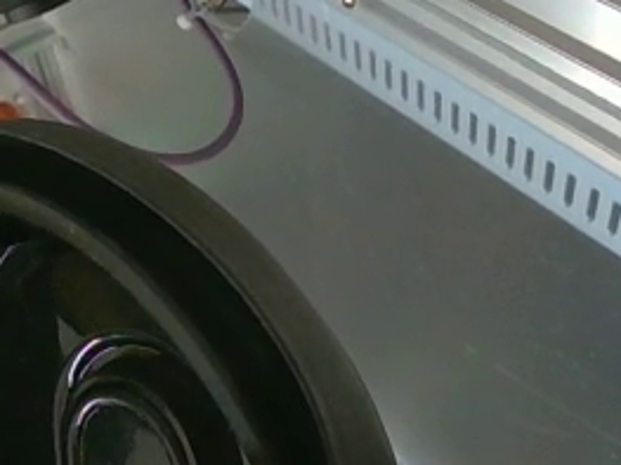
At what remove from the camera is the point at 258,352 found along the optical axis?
0.07m

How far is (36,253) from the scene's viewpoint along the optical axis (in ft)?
0.37

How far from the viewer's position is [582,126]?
1.167 feet

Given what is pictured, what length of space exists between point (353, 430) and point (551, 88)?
1.006ft

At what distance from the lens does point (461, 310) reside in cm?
51.5

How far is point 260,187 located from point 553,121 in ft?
1.03

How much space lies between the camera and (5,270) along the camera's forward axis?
0.383 ft

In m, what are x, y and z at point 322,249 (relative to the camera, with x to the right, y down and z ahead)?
(0.009, 0.010, 0.620)

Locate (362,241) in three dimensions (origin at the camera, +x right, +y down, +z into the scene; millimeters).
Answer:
(32, 5, 568)

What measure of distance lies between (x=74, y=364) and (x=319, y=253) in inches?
20.12

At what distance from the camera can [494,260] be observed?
458 millimetres

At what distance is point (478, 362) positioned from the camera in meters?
0.53

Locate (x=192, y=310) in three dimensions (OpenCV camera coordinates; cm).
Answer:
(-0.9, 0.6, 7.5)

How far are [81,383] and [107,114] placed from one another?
29.62 inches

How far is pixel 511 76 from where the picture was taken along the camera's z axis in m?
0.37

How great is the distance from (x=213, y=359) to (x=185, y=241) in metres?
0.01

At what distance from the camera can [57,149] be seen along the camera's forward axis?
8.2 centimetres

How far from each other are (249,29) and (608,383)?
27.6 centimetres
